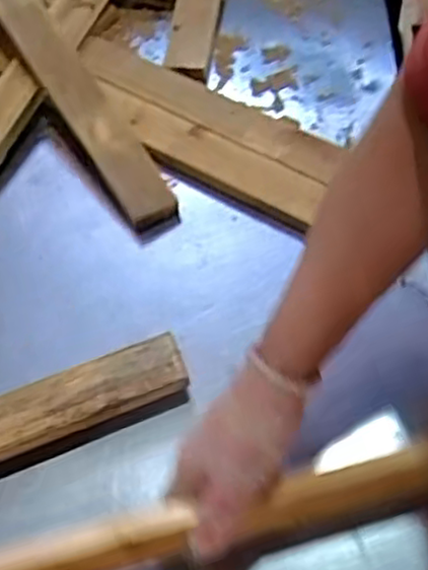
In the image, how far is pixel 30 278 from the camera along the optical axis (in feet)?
2.47

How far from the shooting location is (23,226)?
30.23 inches

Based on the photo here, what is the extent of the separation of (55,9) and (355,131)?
395 mm

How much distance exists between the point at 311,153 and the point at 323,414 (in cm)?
28.5

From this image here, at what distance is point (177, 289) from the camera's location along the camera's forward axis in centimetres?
69.7

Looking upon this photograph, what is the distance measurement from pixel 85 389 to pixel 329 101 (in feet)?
1.44

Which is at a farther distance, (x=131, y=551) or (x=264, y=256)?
(x=264, y=256)

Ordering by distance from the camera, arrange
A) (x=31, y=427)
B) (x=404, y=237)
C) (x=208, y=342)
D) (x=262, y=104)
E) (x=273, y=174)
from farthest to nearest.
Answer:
(x=262, y=104) > (x=273, y=174) > (x=208, y=342) > (x=31, y=427) > (x=404, y=237)

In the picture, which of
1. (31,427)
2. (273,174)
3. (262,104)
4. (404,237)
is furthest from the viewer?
(262,104)

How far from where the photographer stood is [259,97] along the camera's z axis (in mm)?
834

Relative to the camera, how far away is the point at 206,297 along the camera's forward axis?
2.264 ft

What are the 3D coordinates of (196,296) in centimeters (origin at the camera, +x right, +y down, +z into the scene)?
(-1.7, 1.2, 69.1)

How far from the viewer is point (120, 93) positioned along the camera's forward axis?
82.4 centimetres

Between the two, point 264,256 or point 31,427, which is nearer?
point 31,427

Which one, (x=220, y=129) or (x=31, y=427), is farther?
(x=220, y=129)

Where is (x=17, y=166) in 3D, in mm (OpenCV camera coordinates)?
(-217, -130, 807)

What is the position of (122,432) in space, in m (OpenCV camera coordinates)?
(-0.080, 0.129, 0.618)

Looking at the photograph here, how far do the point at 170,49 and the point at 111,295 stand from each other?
347 millimetres

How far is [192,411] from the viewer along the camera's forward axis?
626 millimetres

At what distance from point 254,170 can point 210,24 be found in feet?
0.88

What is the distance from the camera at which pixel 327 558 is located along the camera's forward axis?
540 millimetres

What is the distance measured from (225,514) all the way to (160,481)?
0.15 m

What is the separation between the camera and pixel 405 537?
543 mm
